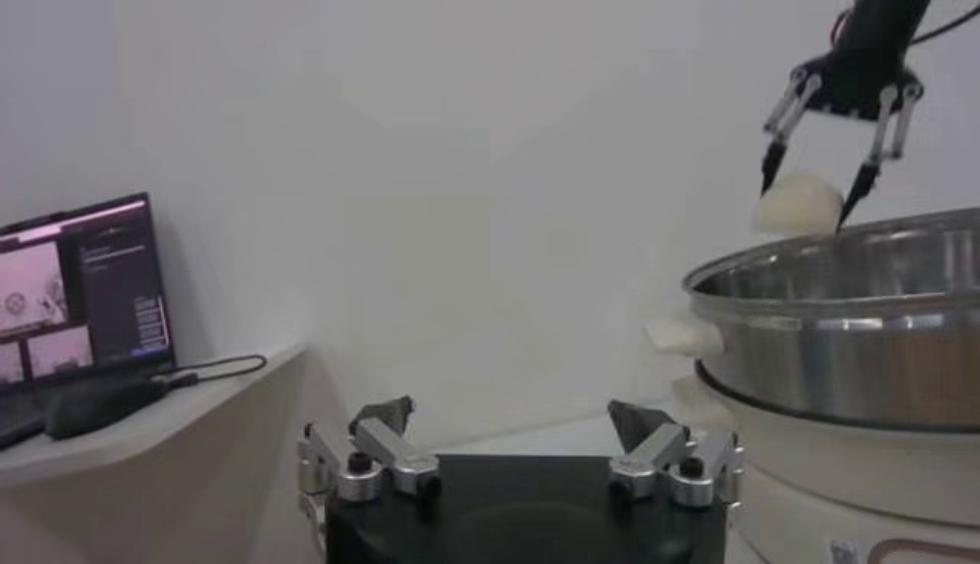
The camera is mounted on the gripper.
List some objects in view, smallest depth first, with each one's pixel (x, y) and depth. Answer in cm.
1. metal steamer pot: [876, 324], 26.1 cm
2. black computer mouse: [75, 413], 47.4 cm
3. black laptop: [83, 304], 73.8 cm

